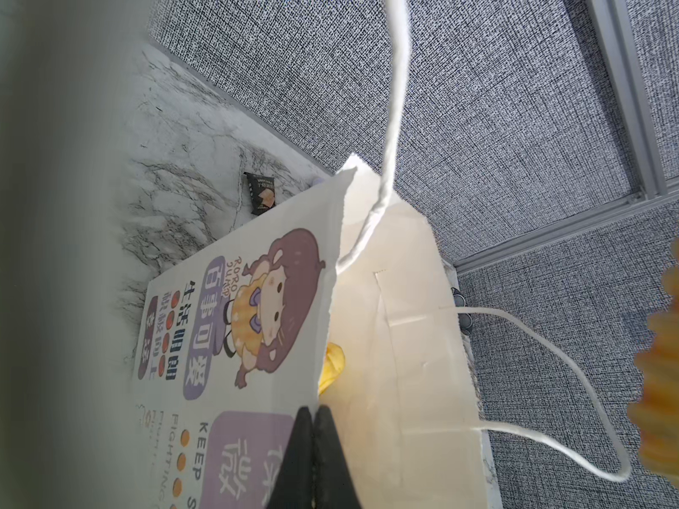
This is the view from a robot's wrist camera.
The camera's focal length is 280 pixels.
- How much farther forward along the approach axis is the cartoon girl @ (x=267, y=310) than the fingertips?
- about 5.3 cm
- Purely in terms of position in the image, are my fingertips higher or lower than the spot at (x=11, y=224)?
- lower
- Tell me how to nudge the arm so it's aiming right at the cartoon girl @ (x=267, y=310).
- left by 1.7 cm, up by 0.4 cm
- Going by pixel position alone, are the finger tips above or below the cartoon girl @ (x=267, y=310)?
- below
